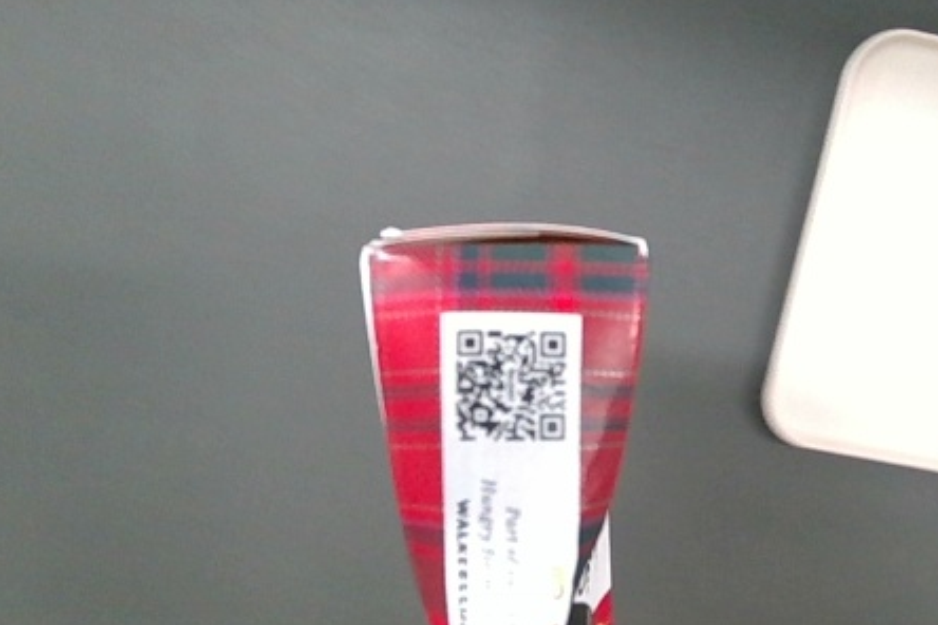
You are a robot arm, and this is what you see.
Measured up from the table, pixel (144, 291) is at 0.0 cm.
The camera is 52.8 cm above the table.
